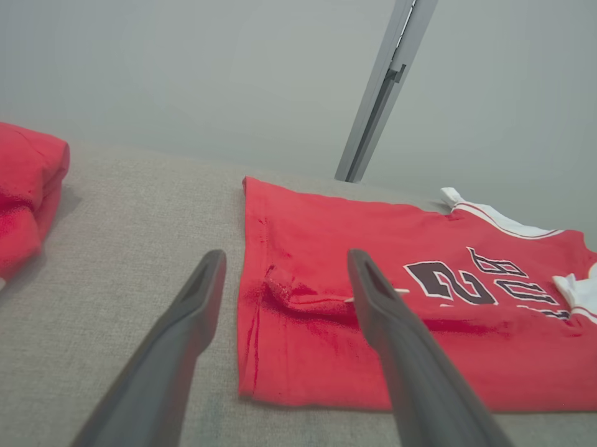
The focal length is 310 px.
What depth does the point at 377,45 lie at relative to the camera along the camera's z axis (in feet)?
1.855

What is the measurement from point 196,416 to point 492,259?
30.7cm

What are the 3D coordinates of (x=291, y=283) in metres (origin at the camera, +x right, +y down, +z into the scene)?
(-0.004, 0.038, 0.197)

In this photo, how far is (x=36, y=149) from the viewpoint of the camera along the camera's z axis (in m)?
0.201

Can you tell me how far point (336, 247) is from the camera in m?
0.266

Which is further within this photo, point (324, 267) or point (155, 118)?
point (155, 118)

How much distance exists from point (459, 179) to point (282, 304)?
0.707 metres

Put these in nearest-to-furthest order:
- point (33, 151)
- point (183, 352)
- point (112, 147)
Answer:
1. point (183, 352)
2. point (33, 151)
3. point (112, 147)

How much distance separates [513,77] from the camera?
2.016ft

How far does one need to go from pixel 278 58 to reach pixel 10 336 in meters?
0.560

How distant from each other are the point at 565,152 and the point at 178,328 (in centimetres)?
94.3

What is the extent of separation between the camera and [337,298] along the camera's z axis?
196 millimetres

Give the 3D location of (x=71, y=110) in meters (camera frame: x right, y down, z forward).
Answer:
(-0.447, -0.222, 0.578)

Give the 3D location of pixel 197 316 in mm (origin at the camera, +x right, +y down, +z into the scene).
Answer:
(-25, 23, 76)

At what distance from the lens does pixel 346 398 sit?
0.536 ft

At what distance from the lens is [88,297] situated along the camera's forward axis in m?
0.178

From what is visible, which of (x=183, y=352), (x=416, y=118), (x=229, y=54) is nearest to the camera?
(x=183, y=352)

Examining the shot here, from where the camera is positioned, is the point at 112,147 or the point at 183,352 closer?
the point at 183,352

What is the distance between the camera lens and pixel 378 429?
0.161 metres

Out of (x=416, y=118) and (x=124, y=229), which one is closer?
(x=124, y=229)

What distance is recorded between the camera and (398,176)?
2.459 ft

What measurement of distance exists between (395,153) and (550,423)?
0.600 metres

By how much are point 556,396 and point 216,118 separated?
0.628m
